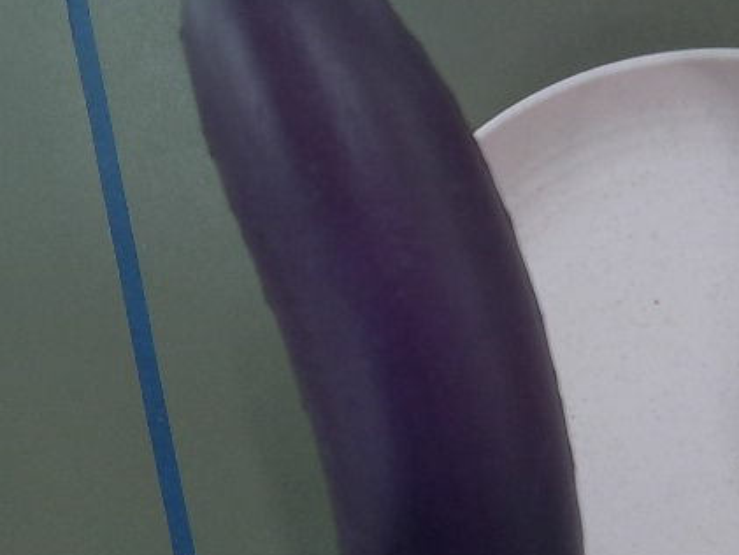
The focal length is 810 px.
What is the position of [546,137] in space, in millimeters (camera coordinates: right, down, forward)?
(51, -40, 231)

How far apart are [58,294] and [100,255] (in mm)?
28

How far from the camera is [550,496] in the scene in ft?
0.364

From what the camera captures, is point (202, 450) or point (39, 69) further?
point (39, 69)

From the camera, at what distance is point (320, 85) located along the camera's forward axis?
0.332 feet

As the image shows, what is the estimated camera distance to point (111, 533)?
1.110 ft

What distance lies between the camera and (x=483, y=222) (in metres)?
0.107

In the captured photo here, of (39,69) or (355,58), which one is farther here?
(39,69)

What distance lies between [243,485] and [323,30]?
0.772 feet

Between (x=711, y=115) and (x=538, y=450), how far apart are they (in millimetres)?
149

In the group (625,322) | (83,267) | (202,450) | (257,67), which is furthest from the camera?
(83,267)

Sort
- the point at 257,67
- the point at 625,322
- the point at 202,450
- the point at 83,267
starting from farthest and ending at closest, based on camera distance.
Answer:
the point at 83,267, the point at 202,450, the point at 625,322, the point at 257,67

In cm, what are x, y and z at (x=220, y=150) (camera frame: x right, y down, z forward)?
(-1.9, -1.7, 10.8)

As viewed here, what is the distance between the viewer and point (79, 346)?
13.40 inches

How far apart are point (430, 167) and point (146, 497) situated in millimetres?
266

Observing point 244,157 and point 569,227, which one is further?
point 569,227

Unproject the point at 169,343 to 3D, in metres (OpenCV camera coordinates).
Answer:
(-0.077, 0.025, 0.320)

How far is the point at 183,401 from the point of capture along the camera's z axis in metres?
0.318

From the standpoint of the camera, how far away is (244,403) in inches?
12.04

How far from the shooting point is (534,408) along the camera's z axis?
10.7 centimetres

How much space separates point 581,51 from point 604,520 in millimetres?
143

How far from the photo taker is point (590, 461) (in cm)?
24.5
